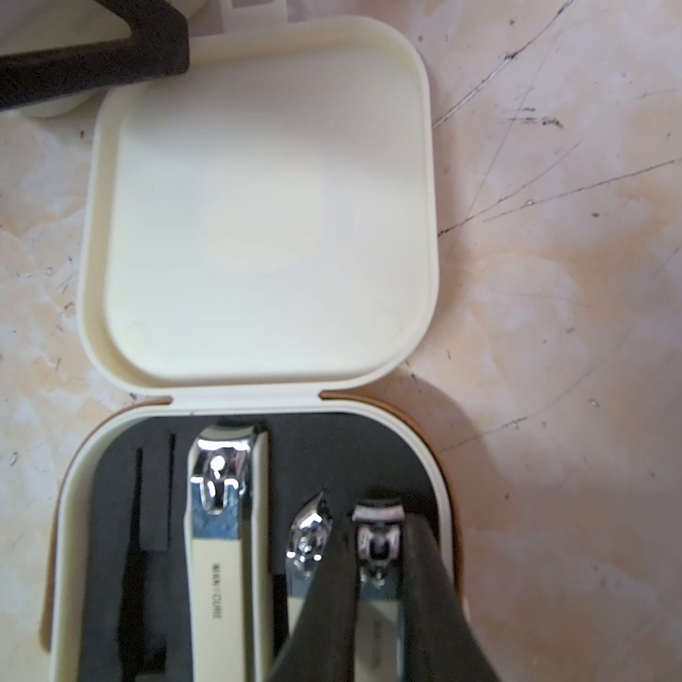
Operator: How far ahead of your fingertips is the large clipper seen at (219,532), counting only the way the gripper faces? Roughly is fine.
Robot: 10 mm
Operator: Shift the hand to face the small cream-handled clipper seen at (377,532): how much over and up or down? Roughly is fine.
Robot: right 1 mm, up 9 mm
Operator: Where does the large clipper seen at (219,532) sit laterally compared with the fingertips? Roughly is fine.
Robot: left 43 mm
